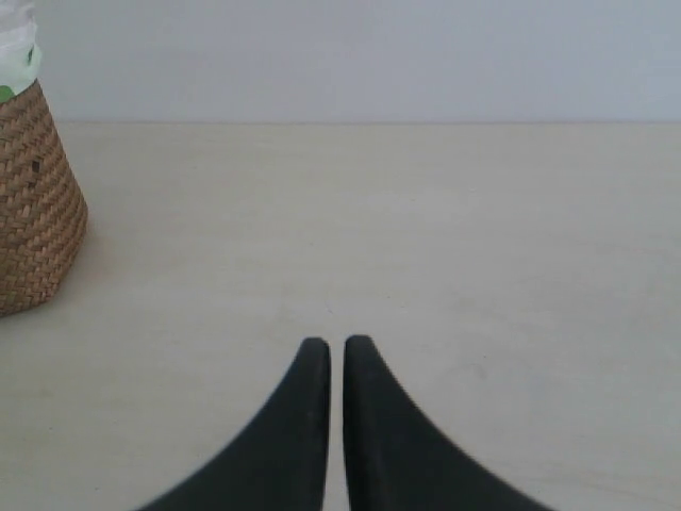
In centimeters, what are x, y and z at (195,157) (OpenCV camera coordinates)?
(-17.6, -9.6, 64.4)

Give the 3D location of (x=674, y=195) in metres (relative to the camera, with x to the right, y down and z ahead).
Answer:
(0.308, -0.036, 0.487)

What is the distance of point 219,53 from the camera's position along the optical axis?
2.180 ft

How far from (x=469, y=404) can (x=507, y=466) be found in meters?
0.043

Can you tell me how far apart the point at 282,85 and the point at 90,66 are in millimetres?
267

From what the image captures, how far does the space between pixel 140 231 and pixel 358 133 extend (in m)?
0.292

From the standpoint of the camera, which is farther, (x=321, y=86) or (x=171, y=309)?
(x=321, y=86)

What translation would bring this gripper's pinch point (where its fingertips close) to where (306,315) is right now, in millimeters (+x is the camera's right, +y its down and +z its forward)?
(-24, 29, 277)

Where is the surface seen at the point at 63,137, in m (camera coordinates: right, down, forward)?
(-0.378, -0.133, 0.727)

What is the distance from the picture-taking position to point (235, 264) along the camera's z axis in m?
0.457

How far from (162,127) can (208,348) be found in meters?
0.449

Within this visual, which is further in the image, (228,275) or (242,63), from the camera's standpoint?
(242,63)

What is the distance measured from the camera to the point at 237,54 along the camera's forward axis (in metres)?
0.661

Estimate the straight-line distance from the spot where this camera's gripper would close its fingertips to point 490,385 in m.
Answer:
0.240

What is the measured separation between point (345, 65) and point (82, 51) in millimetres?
355

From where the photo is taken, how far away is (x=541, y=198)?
502mm

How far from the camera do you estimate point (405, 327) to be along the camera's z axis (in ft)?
1.240

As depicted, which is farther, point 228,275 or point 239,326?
point 228,275

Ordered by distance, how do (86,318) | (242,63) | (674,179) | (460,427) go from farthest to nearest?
(242,63) → (674,179) → (86,318) → (460,427)

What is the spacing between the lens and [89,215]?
54.6 centimetres

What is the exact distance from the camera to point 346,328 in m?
0.382

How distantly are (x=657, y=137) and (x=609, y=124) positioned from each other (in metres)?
0.056

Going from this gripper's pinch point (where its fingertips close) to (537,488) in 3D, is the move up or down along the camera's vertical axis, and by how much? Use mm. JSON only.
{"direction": "down", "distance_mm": 100}

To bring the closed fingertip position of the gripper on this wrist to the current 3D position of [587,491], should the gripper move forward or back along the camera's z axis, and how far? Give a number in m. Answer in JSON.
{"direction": "forward", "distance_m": 0.153}

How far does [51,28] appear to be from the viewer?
0.690m

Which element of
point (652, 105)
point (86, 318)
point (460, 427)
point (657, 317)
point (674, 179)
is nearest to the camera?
point (460, 427)

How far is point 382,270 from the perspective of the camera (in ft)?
1.420
